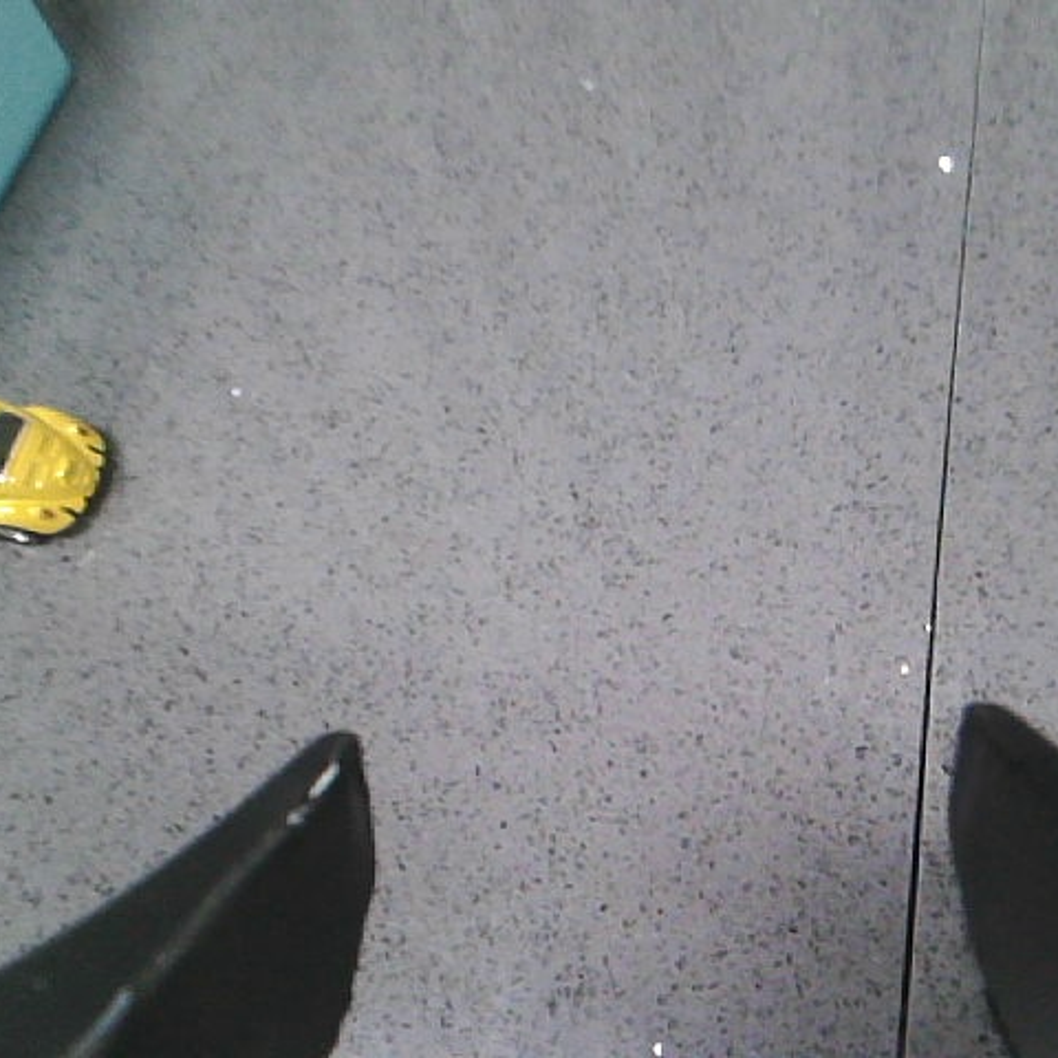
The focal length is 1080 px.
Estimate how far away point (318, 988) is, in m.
0.097
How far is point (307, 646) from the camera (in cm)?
34.9
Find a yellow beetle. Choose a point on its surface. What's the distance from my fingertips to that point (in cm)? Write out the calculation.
Where the fingertips would meet: at (677, 801), depth ≈ 11.7 cm
Yellow beetle: at (27, 463), depth ≈ 36.8 cm
Ahead = object depth - fingertip depth = 36.8 - 11.7 = 25.1 cm
Right of the fingertips ≈ -21.2 cm
Down from the fingertips ≈ -4.5 cm
Total distance = √(ahead² + right² + down²) = √(25.1² + (-21.2)² + (-4.5)²) = 33.2 cm
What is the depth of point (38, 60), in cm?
47.5
